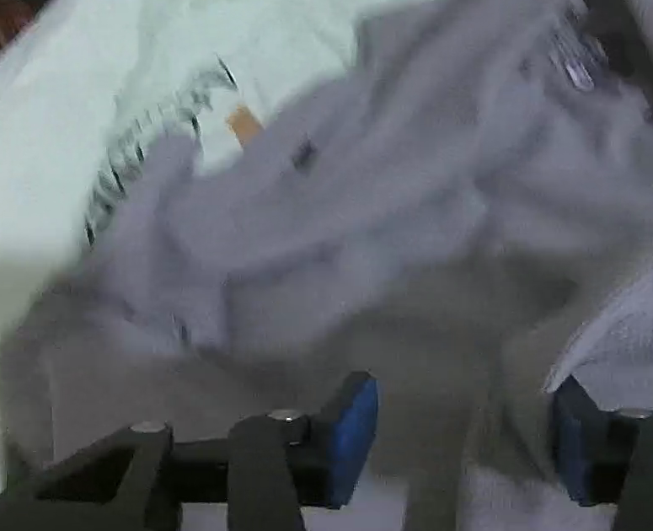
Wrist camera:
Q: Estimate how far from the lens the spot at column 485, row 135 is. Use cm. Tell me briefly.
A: 24.5 cm from the camera.
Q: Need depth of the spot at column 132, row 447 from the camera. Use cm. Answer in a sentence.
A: The depth is 9.6 cm.
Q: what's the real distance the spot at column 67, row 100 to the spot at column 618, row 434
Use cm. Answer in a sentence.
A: They're about 31.7 cm apart.
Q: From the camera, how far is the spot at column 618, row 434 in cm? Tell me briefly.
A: 9.5 cm, roughly.
